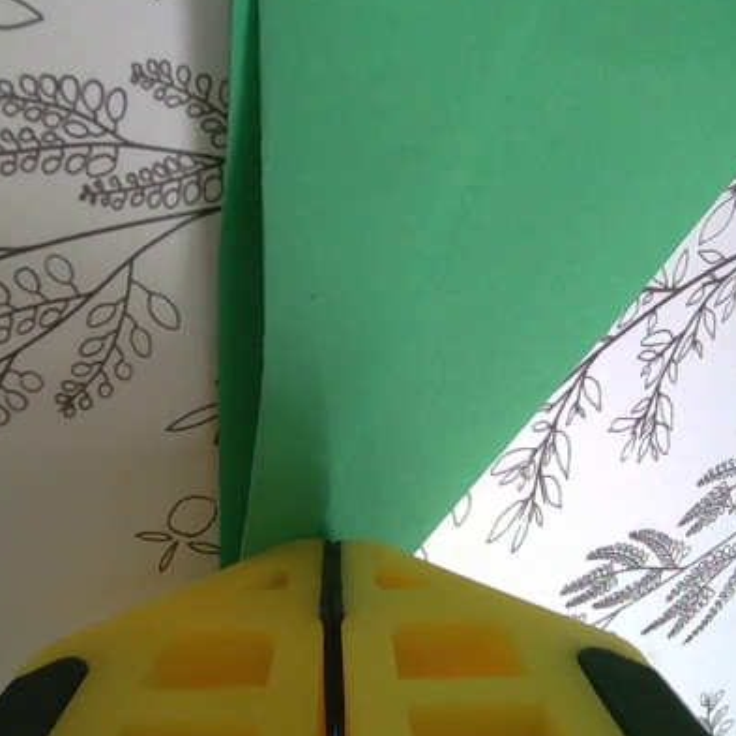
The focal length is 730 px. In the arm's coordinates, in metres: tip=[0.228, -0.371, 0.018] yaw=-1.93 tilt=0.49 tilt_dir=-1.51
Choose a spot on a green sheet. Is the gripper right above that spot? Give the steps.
Green sheet: at (525, 70)
Spot straight below the gripper: (319, 559)
Error right in the picture ~ 0.029 m
Error up in the picture ~ 0.062 m
Picture right, in the arm's axes = (cos(yaw), sin(yaw)) = (cos(-1.93), sin(-1.93)) = (-0.352, -0.936)
Picture up, in the arm's axes = (-sin(yaw), cos(yaw)) = (0.936, -0.352)
Move = error right * picture right + error up * picture up = 0.029 * (-0.352, -0.936) + 0.062 * (0.936, -0.352) = (0.048, -0.049) m
New position = tip + move = (0.228, -0.371) + (0.048, -0.049) = (0.276, -0.420) m
Distance to move = sqrt(0.048**2 + (-0.049)**2) = 0.069 m
Lined up (within 0.02 m)? 0.069 >= 0.02, so no
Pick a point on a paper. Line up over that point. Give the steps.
Paper: at (712, 474)
Spot straight below the gripper: (319, 559)
Error right in the picture ~ 0.077 m
Error up in the picture ~ -0.006 m (measured in the arm's xy plane; from this camera angle, the point appears above the landing spot)
Picture right, in the arm's axes = (cos(yaw), sin(yaw)) = (cos(-1.93), sin(-1.93)) = (-0.352, -0.936)
Picture up, in the arm's axes = (-sin(yaw), cos(yaw)) = (0.936, -0.352)
Move = error right * picture right + error up * picture up = 0.077 * (-0.352, -0.936) + (-0.006) * (0.936, -0.352) = (-0.033, -0.070) m
New position = tip + move = (0.228, -0.371) + (-0.033, -0.070) = (0.195, -0.441) m
Distance to move = sqrt((-0.033)**2 + (-0.070)**2) = 0.077 m
Already lined up (within 0.02 m)? 0.077 >= 0.02, so no
